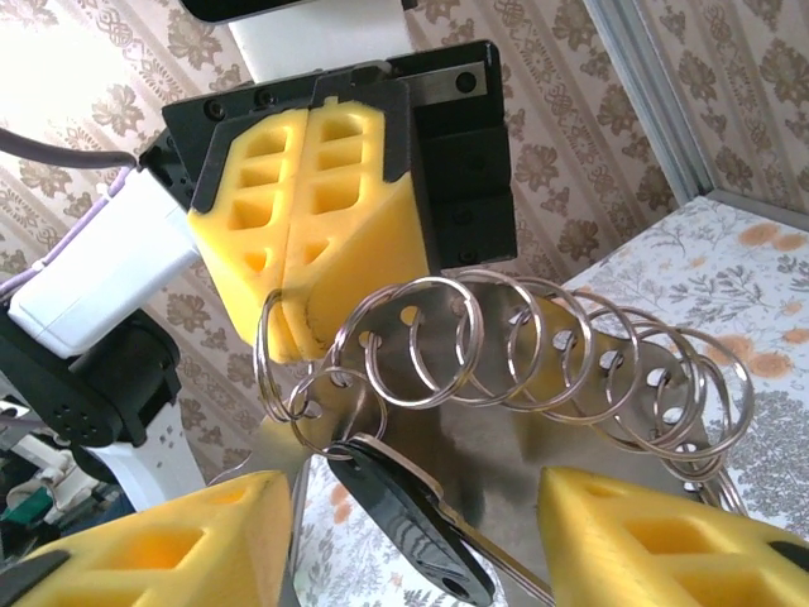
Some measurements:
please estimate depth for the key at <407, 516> 0.10 metres.
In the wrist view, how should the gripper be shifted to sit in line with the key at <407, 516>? Left by 0.00 metres; down by 0.01 metres.
